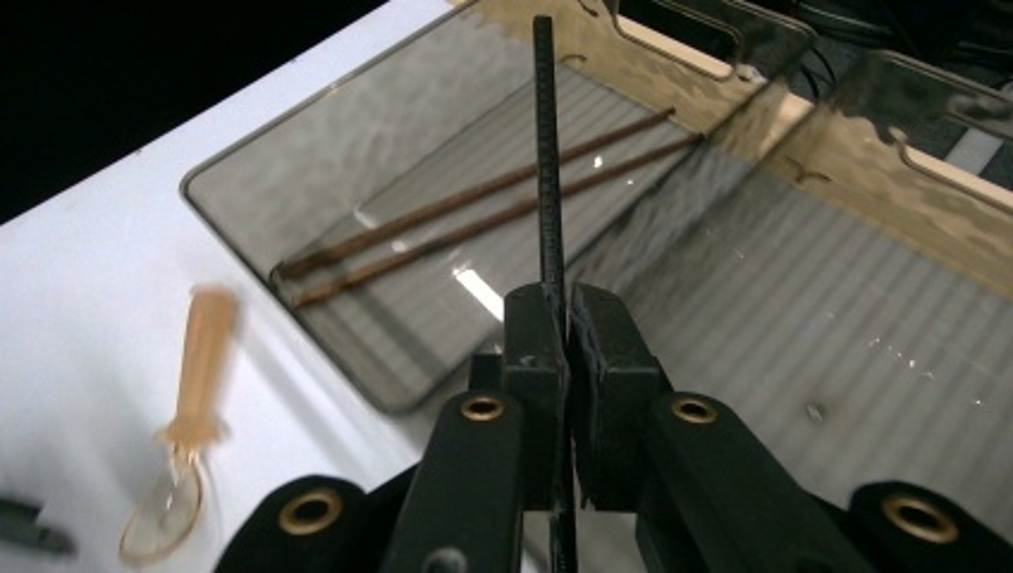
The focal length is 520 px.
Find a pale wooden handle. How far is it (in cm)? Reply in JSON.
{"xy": [192, 430], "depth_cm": 23.7}
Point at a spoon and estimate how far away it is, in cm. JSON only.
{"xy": [158, 526], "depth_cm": 22.3}
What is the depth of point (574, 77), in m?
0.346
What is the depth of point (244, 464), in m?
0.234
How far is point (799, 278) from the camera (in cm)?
25.7
